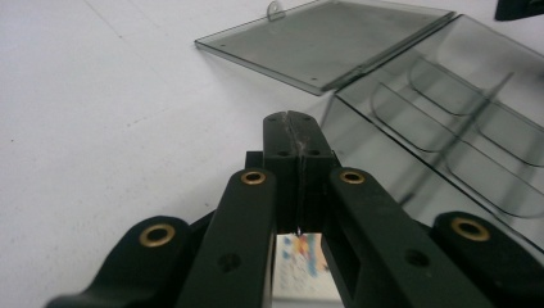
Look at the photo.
Which of the spot at (298, 161) or the spot at (16, 202) is the shorter distance from the camera? The spot at (298, 161).
Need depth of the spot at (152, 14) from the camera. Round it. 23 centimeters.
What's the z-distance of the spot at (31, 180) from the camera? Round it. 13 centimeters.
Estimate depth: the spot at (403, 199). Round it. 16 centimeters.
distance camera the spot at (131, 89)
Round it. 18 centimeters.
